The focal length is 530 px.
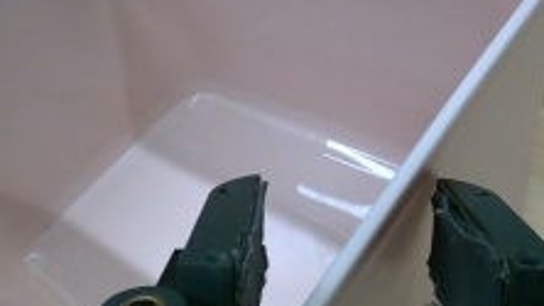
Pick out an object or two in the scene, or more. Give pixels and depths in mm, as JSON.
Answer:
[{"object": "box wall", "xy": [153, 50], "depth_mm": 298}]

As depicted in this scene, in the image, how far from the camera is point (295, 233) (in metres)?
0.240

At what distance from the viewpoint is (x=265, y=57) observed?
0.270 metres

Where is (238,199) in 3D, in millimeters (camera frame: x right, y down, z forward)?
(-5, 8, 89)

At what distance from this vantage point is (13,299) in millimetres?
259

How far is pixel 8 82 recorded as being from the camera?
0.252 metres

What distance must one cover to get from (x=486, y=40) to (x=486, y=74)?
10.0 centimetres

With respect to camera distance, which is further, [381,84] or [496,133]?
[381,84]

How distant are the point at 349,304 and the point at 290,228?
164mm

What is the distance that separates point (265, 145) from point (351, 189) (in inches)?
2.26

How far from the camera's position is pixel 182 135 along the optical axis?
0.306 m

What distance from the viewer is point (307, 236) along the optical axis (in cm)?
23.8

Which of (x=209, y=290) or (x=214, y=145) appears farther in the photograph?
(x=214, y=145)

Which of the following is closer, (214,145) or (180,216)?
(180,216)

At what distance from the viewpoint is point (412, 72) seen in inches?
8.42

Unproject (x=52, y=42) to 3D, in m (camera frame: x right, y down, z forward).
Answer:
(-0.104, -0.052, 0.262)

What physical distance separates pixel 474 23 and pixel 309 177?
11.0 cm

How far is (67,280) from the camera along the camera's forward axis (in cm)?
26.0
